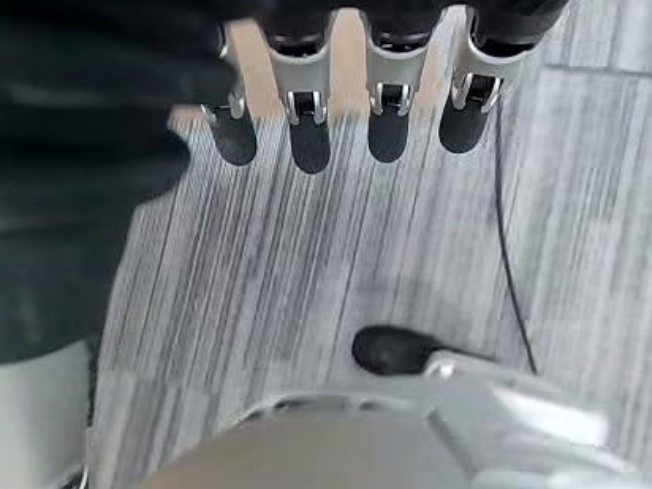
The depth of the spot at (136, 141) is 6.7 centimeters.
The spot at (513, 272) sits 60.2 centimeters from the camera.
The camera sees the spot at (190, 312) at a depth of 64.6 centimeters.
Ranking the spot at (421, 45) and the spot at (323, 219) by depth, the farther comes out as the spot at (323, 219).
